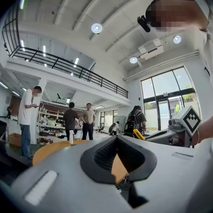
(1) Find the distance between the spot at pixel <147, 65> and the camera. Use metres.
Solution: approximately 3.530 m
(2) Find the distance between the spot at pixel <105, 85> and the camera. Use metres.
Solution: approximately 3.891 m
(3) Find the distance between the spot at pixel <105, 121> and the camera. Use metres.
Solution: approximately 6.798 m
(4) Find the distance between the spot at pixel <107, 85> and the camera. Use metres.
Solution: approximately 3.789 m
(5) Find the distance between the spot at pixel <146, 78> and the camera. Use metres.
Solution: approximately 4.137 m
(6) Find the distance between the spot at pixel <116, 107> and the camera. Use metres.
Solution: approximately 5.906 m
